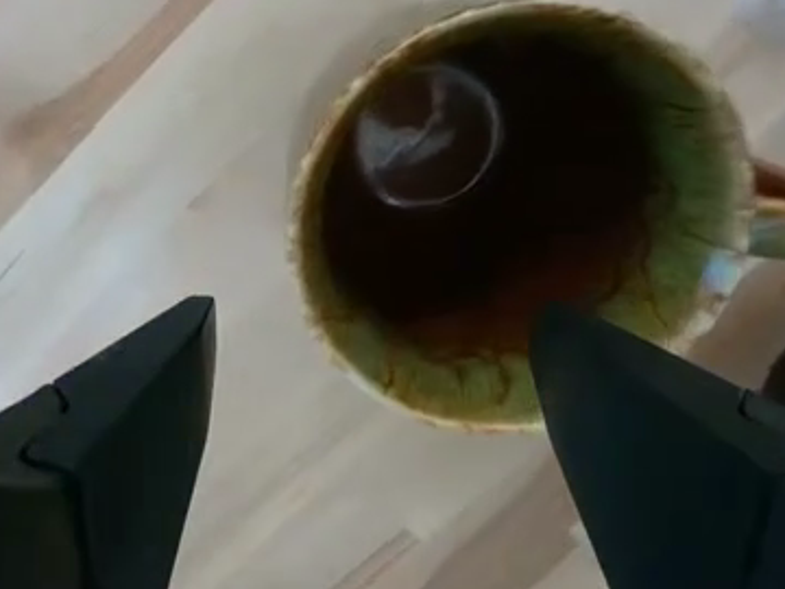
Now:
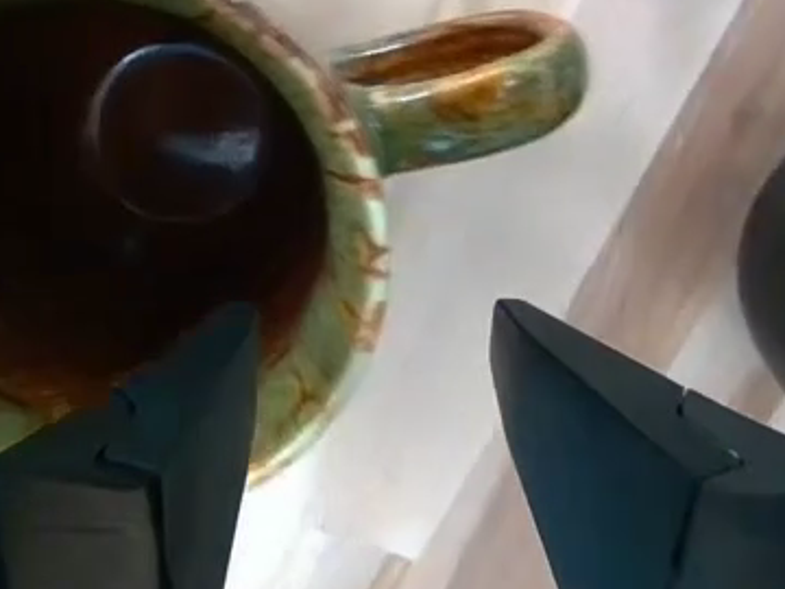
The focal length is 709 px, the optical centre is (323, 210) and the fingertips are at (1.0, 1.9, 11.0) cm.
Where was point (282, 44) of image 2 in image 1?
[741, 149]
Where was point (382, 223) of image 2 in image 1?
[731, 281]
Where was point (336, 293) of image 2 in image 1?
[645, 313]
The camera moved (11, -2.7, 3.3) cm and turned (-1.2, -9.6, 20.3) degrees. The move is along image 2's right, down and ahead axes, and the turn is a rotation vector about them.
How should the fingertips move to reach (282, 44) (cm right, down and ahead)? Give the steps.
In image 1: (741, 149)
Lens distortion: small
Without the rotation = (741, 149) rotated by (1.2, 9.6, -20.3) degrees = (861, -56)
Parallax in x = 861 − 282 = 579 px
Pixels from centre = 861 − 323 = 538 px
Depth = (focal length × move right − pixels from centre × move ahead) ÷ parallax = (709 × 11 − 538 × 3.3) ÷ 579 = (7799 − 1775.4) ÷ 579 = 6023.6 ÷ 579 = 10.4 cm
Right of the camera = (x − centre x) × depth ÷ focal length = (282 − 323) × 10.4 ÷ 709 = -0.6 cm
Down from the camera = (y − centre y) × depth ÷ focal length = (44 − 210) × 10.4 ÷ 709 = -2.4 cm
Offset = (right, down, depth) − fingertips = (-0.6, -2.4, 10.4) − (1.0, 1.9, 11.0) = (-1.6, -4.3, -0.6) cm
Would closing now pinch that exact spot? no
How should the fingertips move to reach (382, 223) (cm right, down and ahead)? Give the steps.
In image 1: (731, 281)
Lens distortion: small
Without the rotation = (731, 281) rotated by (1.2, 9.6, -20.3) degrees = (902, 88)
Parallax in x = 902 − 382 = 520 px
Pixels from centre = 902 − 323 = 579 px
Depth = (focal length × move right − pixels from centre × move ahead) ÷ parallax = (709 × 11 − 579 × 3.3) ÷ 520 = (7799 − 1910.7) ÷ 520 = 5888.3 ÷ 520 = 11.3 cm
Right of the camera = (x − centre x) × depth ÷ focal length = (382 − 323) × 11.3 ÷ 709 = 0.9 cm
Down from the camera = (y − centre y) × depth ÷ focal length = (223 − 210) × 11.3 ÷ 709 = 0.2 cm
Offset = (right, down, depth) − fingertips = (0.9, 0.2, 11.3) − (1.0, 1.9, 11.0) = (-0.1, -1.7, 0.3) cm
Would closing now pinch that exact spot? maybe
